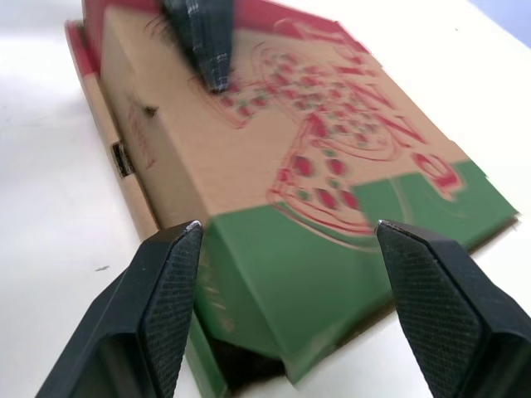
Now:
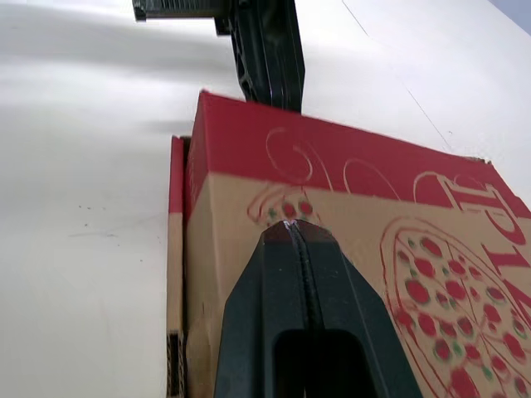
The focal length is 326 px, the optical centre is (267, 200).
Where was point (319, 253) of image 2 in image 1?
on the gripper
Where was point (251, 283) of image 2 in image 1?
on the gripper
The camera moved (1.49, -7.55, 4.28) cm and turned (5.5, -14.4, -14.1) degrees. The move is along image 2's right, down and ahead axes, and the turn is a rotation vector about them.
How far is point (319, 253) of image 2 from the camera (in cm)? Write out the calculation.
In image 1: it moves with the camera, so can't triangulate
Depth ≈ 7.1 cm
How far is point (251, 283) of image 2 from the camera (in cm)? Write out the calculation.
In image 1: it moves with the camera, so can't triangulate
Depth ≈ 6.9 cm
